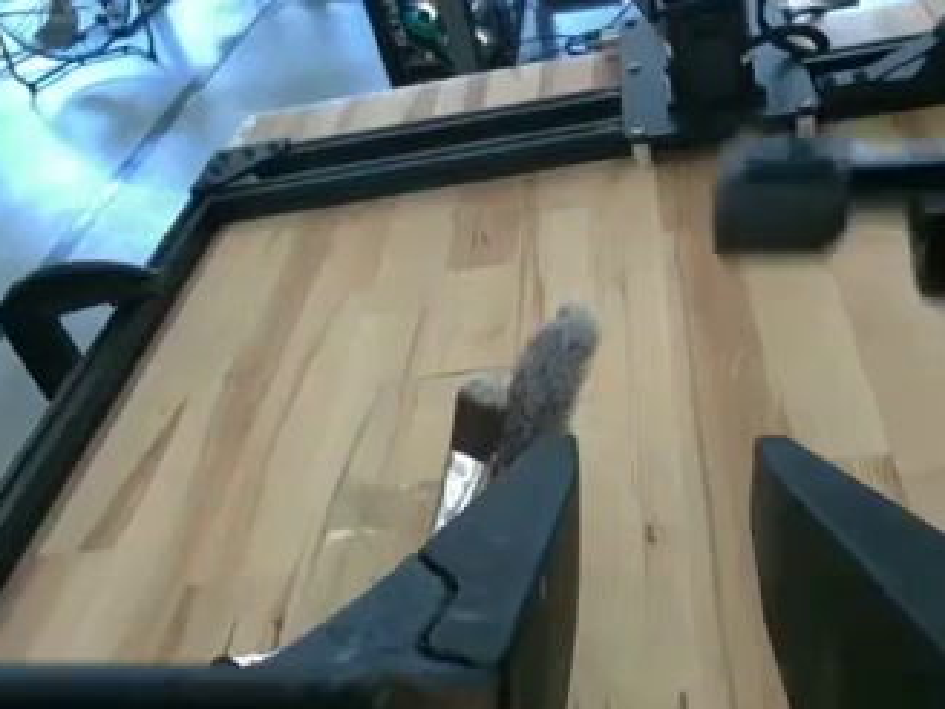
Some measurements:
| the fluffy grey-headed brush at (x=551, y=399) distance to camera | 0.27 metres |
| side shift to align with the fluffy grey-headed brush at (x=551, y=399) | Left 0.02 metres |
